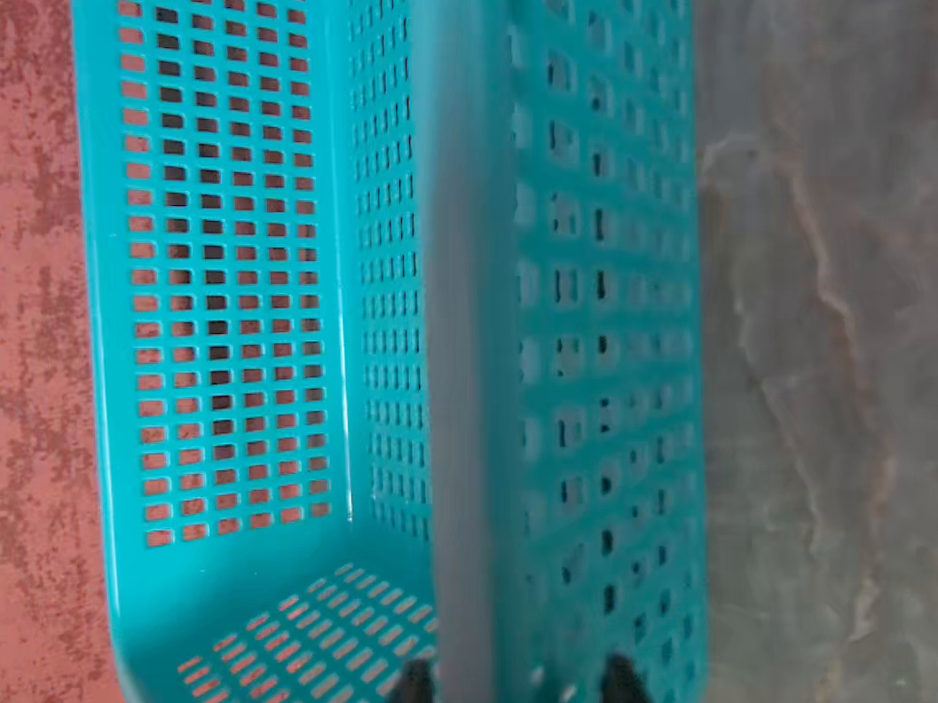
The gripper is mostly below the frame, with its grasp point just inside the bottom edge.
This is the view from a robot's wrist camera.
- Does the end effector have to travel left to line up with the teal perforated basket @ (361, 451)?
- yes
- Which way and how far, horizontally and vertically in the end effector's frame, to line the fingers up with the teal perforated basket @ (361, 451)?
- 6.3 centimetres to the left / 5.6 centimetres down
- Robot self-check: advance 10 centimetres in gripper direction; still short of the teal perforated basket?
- yes
